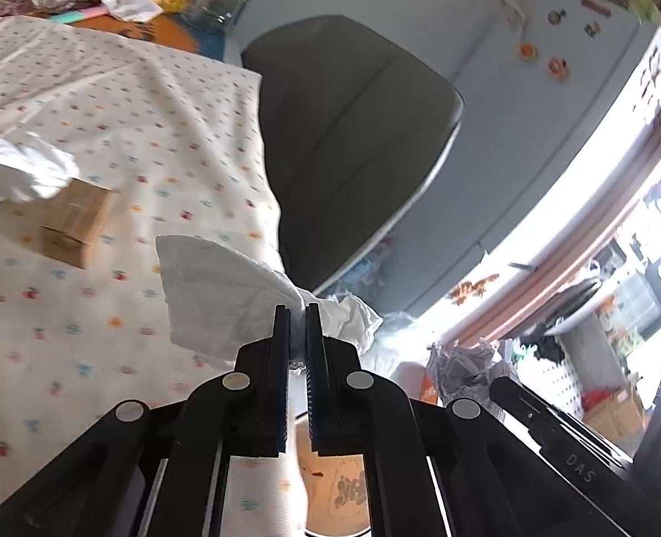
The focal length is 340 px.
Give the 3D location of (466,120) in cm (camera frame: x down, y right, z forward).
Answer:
(-45.0, 44.3, 95.3)

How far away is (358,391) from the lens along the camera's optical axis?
7.8 cm

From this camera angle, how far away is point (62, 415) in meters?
0.11

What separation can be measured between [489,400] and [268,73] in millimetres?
668

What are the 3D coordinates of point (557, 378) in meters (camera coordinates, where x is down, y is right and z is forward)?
(0.808, 1.588, 1.924)

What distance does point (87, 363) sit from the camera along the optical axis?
134 mm

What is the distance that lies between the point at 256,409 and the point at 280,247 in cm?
64.3

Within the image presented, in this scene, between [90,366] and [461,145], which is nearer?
[90,366]

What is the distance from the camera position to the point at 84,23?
0.33m

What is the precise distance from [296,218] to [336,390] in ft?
2.09

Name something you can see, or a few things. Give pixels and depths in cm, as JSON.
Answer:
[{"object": "white tissue", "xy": [216, 295], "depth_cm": 12.9}, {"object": "table", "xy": [15, 346], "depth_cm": 11.2}]

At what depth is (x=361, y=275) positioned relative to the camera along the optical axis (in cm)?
107.2

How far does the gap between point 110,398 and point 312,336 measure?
0.366 ft

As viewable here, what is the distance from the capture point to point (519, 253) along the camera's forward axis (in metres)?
0.97

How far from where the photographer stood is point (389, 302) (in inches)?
47.01

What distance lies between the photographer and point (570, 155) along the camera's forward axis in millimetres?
682

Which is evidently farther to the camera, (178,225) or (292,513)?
(178,225)

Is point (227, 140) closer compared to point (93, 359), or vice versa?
point (93, 359)
